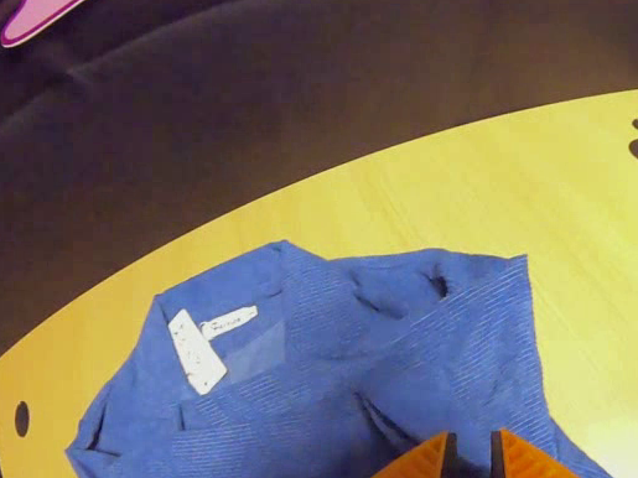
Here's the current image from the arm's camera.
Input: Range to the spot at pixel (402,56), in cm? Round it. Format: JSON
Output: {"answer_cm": 28}
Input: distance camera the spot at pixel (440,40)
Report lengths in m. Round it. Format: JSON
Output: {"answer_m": 0.26}
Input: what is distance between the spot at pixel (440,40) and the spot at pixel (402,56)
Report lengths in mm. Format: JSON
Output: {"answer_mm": 33}
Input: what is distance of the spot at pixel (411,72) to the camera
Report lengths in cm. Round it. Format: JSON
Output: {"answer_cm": 29}
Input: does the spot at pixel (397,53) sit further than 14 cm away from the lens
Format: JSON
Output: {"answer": true}
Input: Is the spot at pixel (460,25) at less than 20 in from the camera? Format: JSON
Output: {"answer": true}
